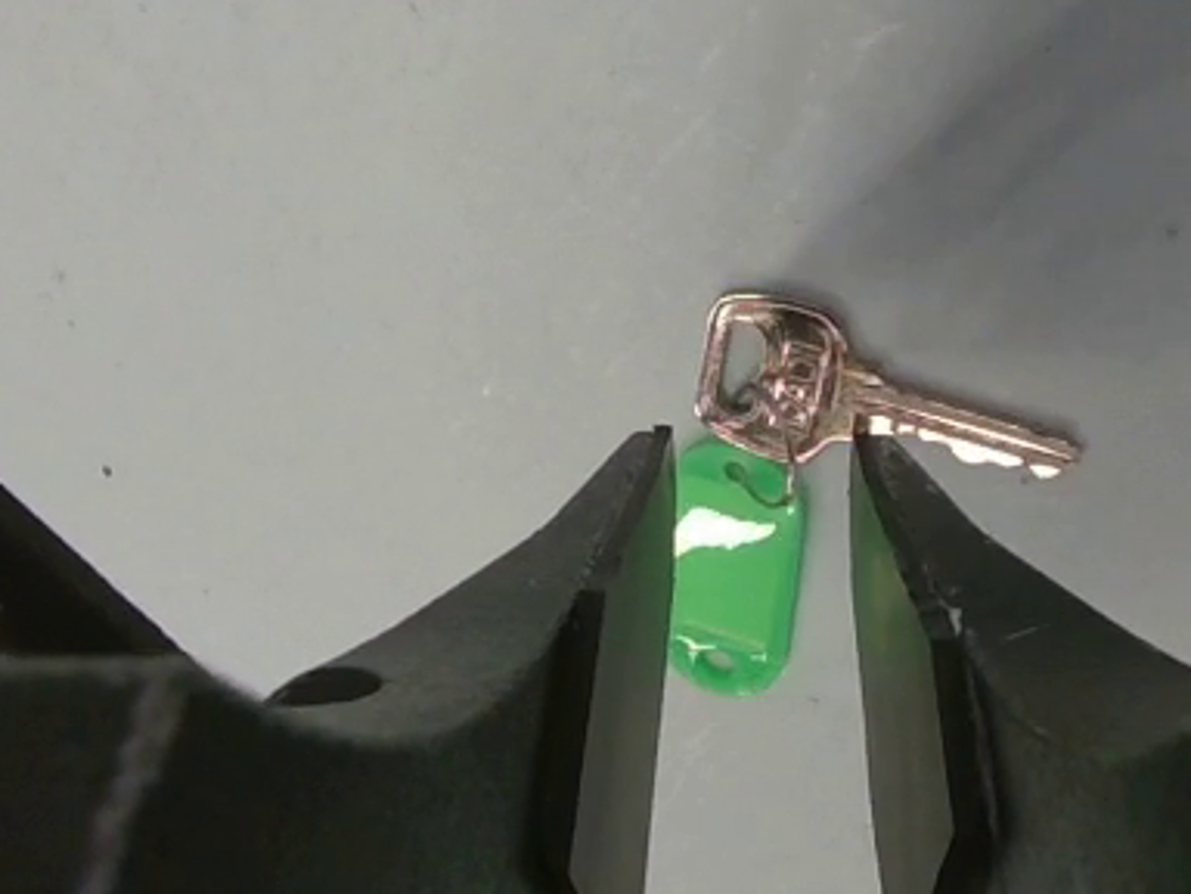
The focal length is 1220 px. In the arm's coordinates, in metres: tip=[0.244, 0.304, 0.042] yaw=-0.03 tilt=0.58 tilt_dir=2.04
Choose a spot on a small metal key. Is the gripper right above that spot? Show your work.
Small metal key: pixel (807, 398)
Spot straight below the gripper: (811, 374)
Gap right in the picture ≈ 0.000 m
Gap up in the picture ≈ -0.004 m
Picture right, in the arm's axes = (cos(yaw), sin(yaw)) = (cos(-0.03), sin(-0.03)) = (1.000, -0.030)
Picture up, in the arm's axes = (-sin(yaw), cos(yaw)) = (0.030, 1.000)
Move = gap right · picture right + gap up · picture up = 0.000 · (1.000, -0.030) + (-0.004) · (0.030, 1.000) = (0.000, -0.004) m
Goal = tip + move = (0.244, 0.304) + (0.000, -0.004) = (0.244, 0.300) m
Length of the move = √(0.000² + (-0.004)²) = 0.004 m
Lined up (within 0.02 m)? 0.004 < 0.02, so yes
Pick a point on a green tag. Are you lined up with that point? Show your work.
Green tag: pixel (739, 535)
Spot straight below the gripper: (811, 374)
Gap right in the picture ≈ -0.010 m
Gap up in the picture ≈ -0.027 m
Picture right, in the arm's axes = (cos(yaw), sin(yaw)) = (cos(-0.03), sin(-0.03)) = (1.000, -0.030)
Picture up, in the arm's axes = (-sin(yaw), cos(yaw)) = (0.030, 1.000)
Move = gap right · picture right + gap up · picture up = -0.010 · (1.000, -0.030) + (-0.027) · (0.030, 1.000) = (-0.011, -0.027) m
Goal = tip + move = (0.244, 0.304) + (-0.011, -0.027) = (0.233, 0.277) m
Length of the move = √((-0.011)² + (-0.027)²) = 0.029 m
Lined up (within 0.02 m)? 0.029 ≥ 0.02, so no
